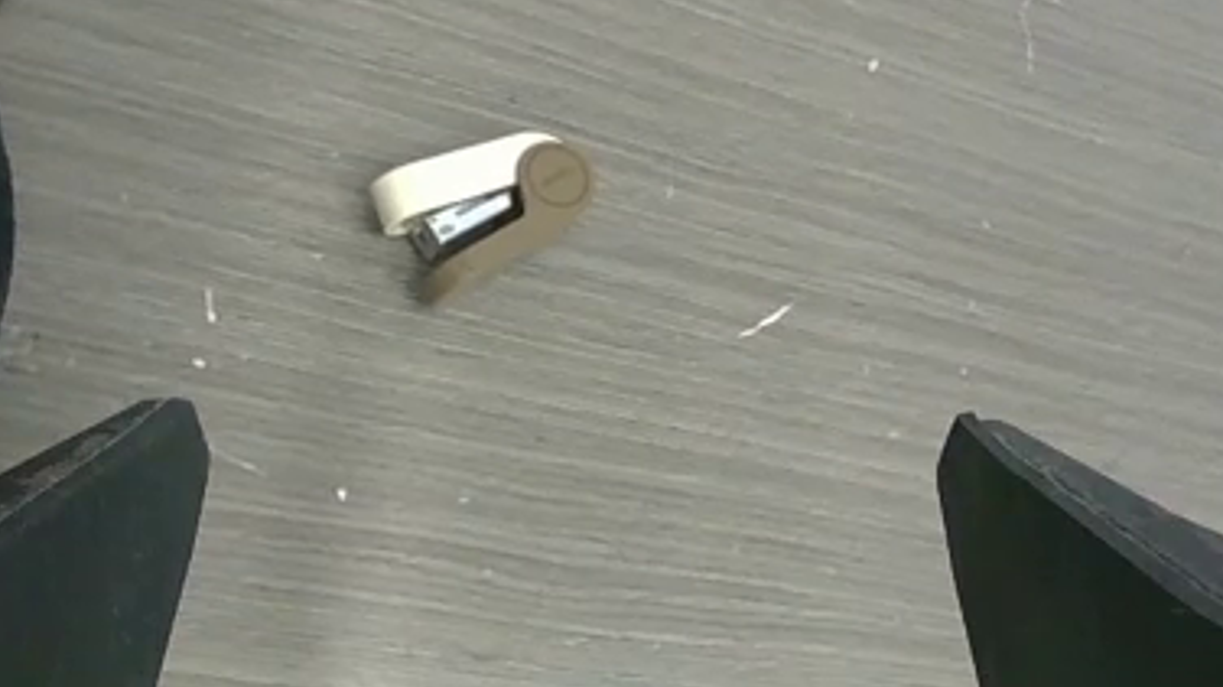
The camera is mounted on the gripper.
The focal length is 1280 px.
What's the minimum gripper opening that fits around the stapler? Report lengths in cm. Tell me briefly.

Close to 3.7 cm.

I'd like the real length of the stapler, please. Report lengths in cm. Tell me briefly.

Maybe 6.0 cm.

